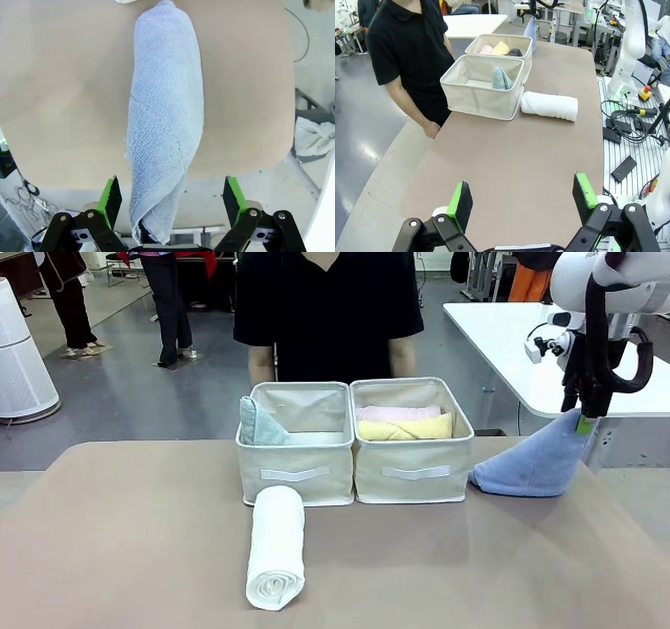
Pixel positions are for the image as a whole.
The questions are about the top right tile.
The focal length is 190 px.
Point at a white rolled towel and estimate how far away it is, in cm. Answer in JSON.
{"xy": [549, 105], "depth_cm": 65.9}
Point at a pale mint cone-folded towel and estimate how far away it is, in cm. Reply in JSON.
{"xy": [501, 79], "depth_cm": 59.9}
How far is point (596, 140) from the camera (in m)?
0.633
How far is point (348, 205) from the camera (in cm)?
129.1
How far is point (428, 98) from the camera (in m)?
0.880
